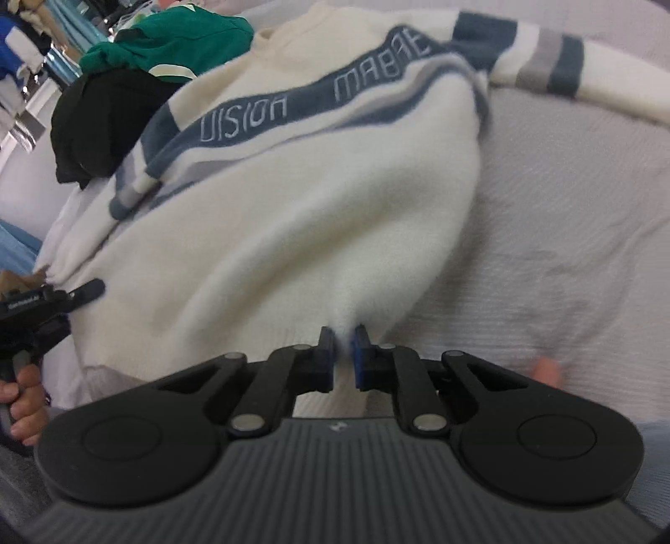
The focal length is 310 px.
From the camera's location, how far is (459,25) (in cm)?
31.0

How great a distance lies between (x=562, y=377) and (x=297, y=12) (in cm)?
78.4

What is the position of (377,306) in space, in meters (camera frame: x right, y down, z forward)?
(0.017, 0.020, 0.144)

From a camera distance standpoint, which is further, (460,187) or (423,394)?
(460,187)

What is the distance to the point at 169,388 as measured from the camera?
70mm

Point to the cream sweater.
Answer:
(293, 218)

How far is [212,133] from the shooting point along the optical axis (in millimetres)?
347

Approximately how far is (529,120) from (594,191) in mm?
91

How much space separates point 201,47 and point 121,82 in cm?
18.8

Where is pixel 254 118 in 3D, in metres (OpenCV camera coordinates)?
(-0.104, -0.174, 0.333)

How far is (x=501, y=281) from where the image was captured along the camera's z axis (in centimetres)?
18.5

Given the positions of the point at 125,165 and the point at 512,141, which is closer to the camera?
the point at 512,141

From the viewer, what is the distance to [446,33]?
31.2 centimetres

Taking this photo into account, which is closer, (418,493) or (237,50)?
(418,493)

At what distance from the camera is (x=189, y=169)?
343mm

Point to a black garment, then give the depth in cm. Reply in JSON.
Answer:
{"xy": [101, 126], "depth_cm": 44.6}

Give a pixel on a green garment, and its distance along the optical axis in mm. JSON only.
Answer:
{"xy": [176, 42], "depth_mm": 466}

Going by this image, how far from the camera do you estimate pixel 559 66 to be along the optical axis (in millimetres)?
226

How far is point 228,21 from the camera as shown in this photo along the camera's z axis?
54.8 cm

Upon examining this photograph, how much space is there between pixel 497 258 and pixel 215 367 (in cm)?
18.1
